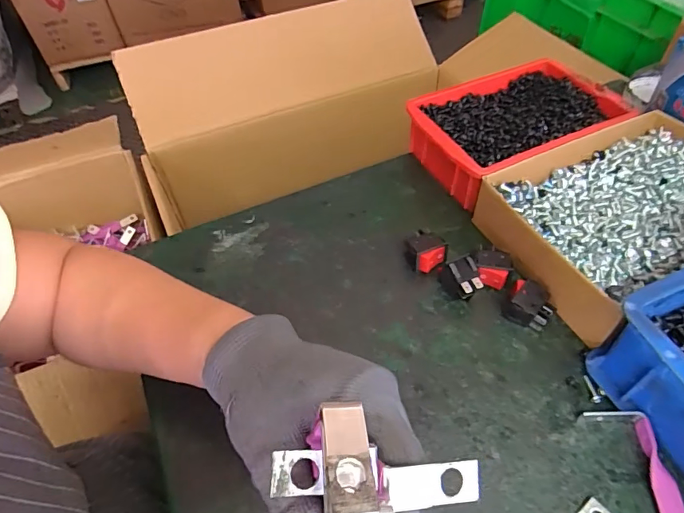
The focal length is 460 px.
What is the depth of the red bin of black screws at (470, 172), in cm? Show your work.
Opposite edges: (433, 177), (595, 83)
True size ≈ 19.7 cm
Size in the image = √((595 - 433)² + (177 - 83)²) = 187 px
Depth = focal length · true size / size in the image = 460 · 19.7 / 187 = 48.5 cm
